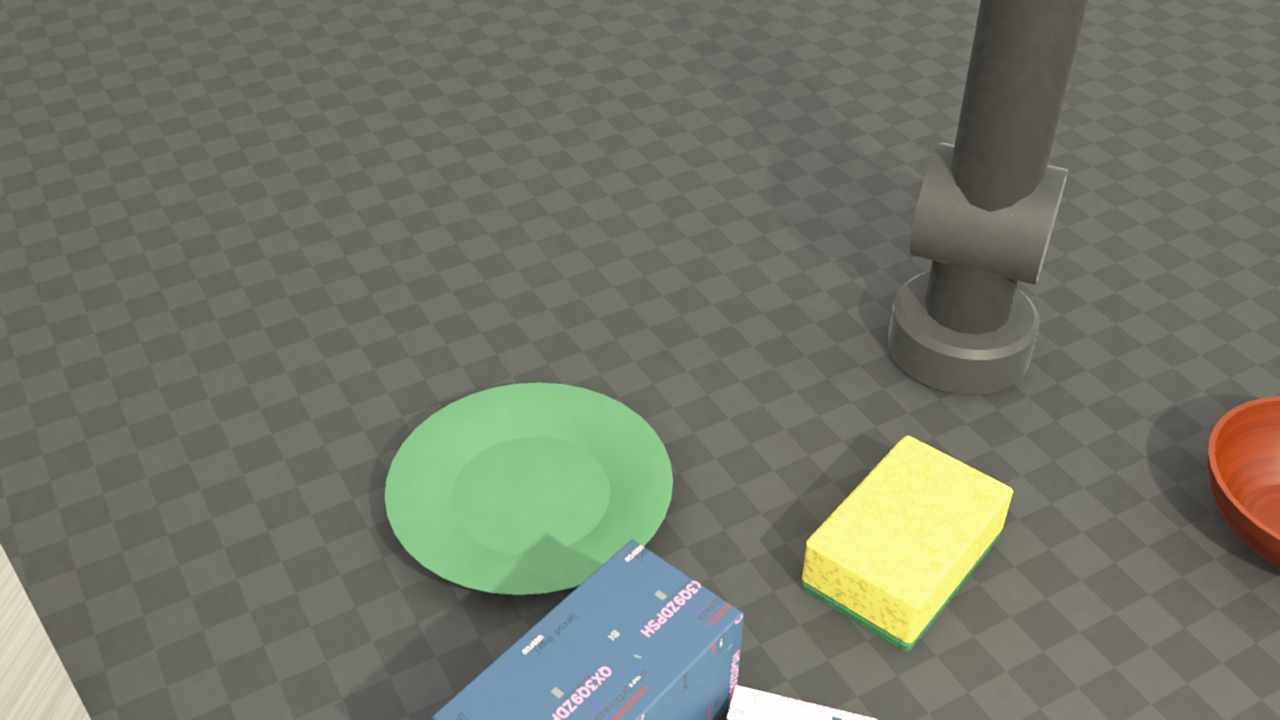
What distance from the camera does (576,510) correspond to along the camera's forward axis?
0.672 metres

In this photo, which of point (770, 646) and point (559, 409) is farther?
point (559, 409)

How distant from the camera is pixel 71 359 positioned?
2.519 ft

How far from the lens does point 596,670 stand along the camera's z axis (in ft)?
1.716

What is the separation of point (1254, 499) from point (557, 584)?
373mm

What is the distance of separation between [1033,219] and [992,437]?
0.128m

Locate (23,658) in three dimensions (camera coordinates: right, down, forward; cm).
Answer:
(-25.3, 12.3, 52.1)

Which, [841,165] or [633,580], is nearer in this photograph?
[633,580]

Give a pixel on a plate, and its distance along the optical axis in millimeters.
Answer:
[527, 487], 684 millimeters

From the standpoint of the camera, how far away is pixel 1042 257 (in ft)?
2.225

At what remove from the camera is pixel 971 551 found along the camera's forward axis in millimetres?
622

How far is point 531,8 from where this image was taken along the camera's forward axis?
3.656ft

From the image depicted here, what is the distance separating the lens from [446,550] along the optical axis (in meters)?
0.642

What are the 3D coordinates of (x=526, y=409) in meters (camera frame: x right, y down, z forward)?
(-0.064, 0.028, 0.719)

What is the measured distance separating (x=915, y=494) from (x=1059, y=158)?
405 millimetres

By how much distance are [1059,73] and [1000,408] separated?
205 mm

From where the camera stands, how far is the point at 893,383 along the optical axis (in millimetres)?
751

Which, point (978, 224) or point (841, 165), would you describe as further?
point (841, 165)
